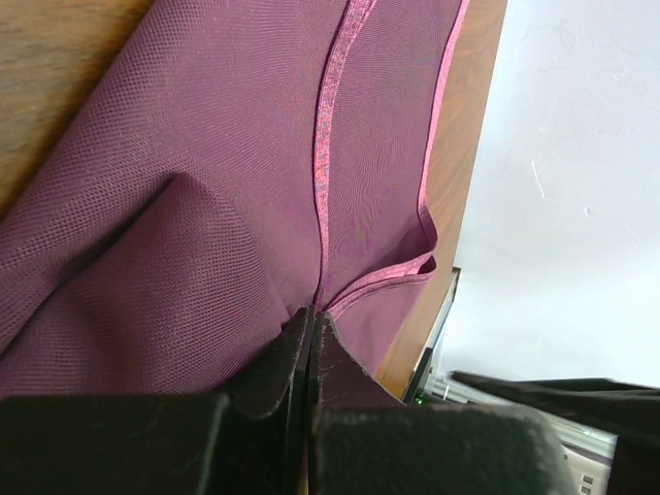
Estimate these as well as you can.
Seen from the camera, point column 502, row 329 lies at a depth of 75 cm.
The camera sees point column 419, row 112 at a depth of 24 cm.
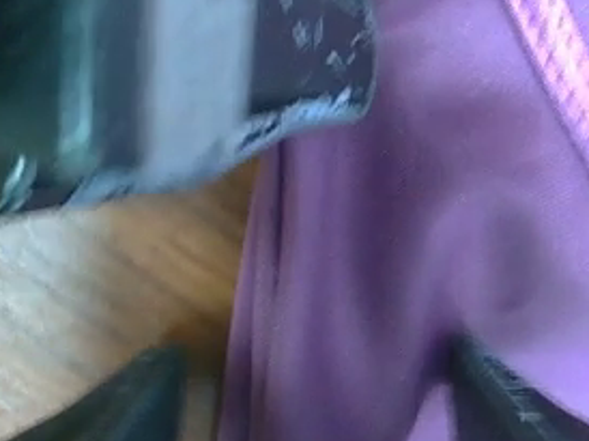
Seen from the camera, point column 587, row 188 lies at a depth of 14 cm.
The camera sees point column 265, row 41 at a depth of 9 cm.
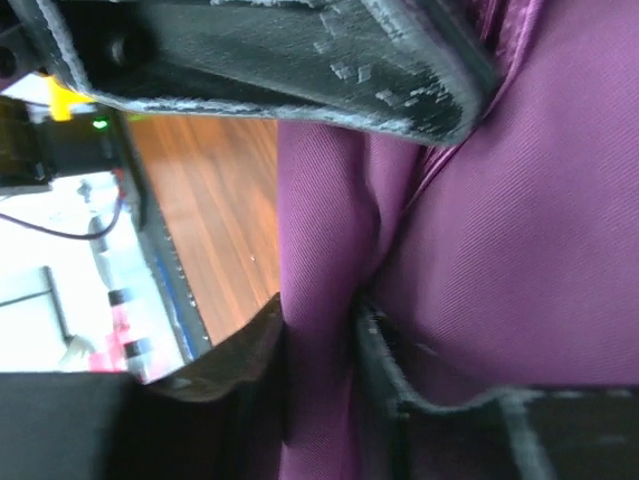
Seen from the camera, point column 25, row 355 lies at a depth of 208 cm.
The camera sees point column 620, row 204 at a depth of 7 cm.
